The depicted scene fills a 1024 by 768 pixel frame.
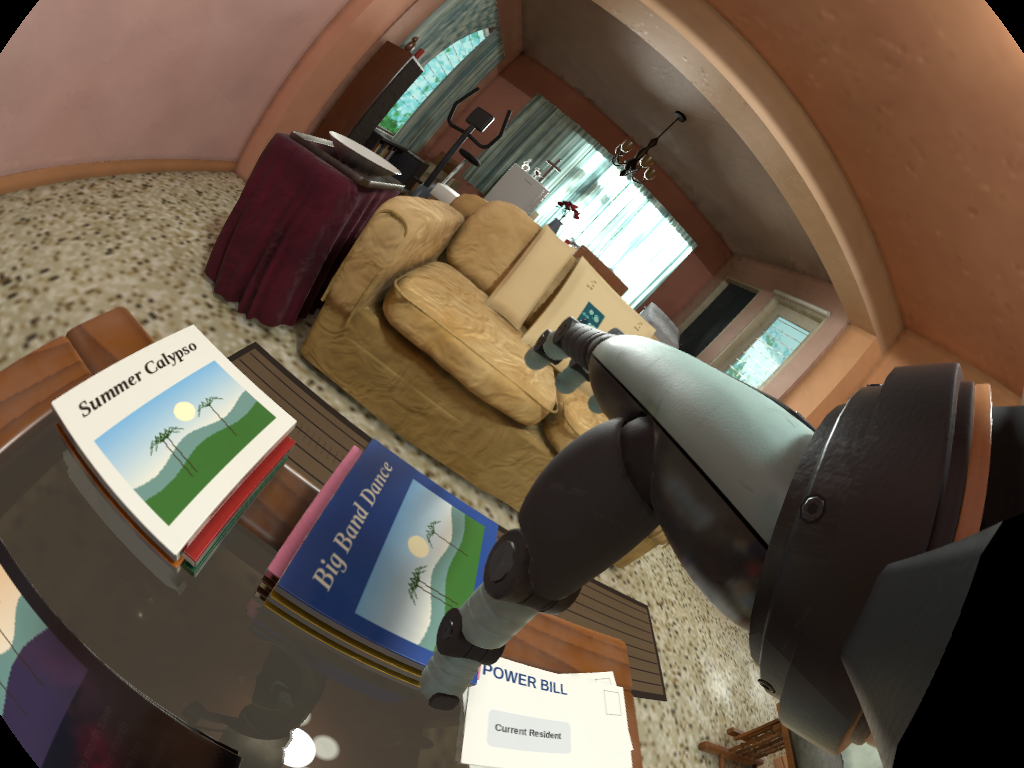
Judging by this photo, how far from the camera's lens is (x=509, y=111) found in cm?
213.2

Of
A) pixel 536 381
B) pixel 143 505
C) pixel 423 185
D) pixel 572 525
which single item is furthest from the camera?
pixel 423 185

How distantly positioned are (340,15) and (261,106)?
0.678 metres

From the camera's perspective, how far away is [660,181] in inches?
148.65

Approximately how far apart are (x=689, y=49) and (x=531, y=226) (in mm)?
1458

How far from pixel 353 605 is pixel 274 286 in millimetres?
1053

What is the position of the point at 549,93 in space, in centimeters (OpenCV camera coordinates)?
(44.2, -342.8, 337.5)

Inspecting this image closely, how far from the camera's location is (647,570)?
5.283 ft

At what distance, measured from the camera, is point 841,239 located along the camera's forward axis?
4.993ft

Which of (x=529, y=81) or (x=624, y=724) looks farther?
(x=529, y=81)

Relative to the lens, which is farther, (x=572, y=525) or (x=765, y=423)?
(x=572, y=525)

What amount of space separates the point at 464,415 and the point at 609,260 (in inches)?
147.12

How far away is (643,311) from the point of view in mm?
3830

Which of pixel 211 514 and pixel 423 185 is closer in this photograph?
pixel 211 514

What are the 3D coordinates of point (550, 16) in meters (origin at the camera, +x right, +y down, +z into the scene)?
(0.339, -3.236, 2.063)

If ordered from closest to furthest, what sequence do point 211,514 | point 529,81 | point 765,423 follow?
1. point 765,423
2. point 211,514
3. point 529,81

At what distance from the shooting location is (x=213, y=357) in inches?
8.42

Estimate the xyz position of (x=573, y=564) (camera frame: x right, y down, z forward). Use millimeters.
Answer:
(14, 41, 76)

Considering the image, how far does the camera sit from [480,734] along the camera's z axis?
17.7 centimetres

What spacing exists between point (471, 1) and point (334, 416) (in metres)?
2.892

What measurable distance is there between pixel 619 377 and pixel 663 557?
86.58 inches

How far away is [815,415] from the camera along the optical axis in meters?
2.061

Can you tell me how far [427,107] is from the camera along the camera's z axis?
8.809 feet
